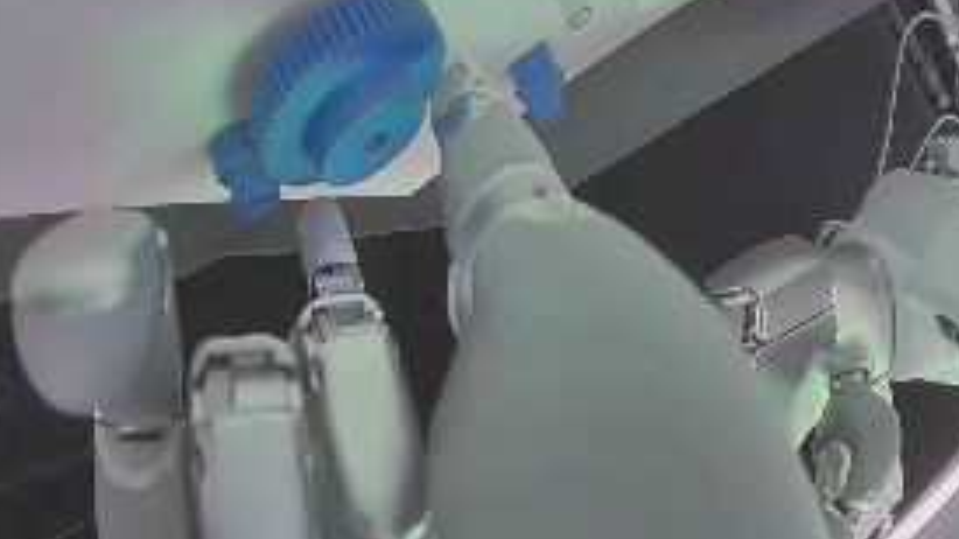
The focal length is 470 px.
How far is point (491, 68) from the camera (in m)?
0.196
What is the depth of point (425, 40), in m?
0.122
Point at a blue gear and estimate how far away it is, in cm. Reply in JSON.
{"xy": [344, 96], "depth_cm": 11.9}
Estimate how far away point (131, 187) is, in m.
0.134
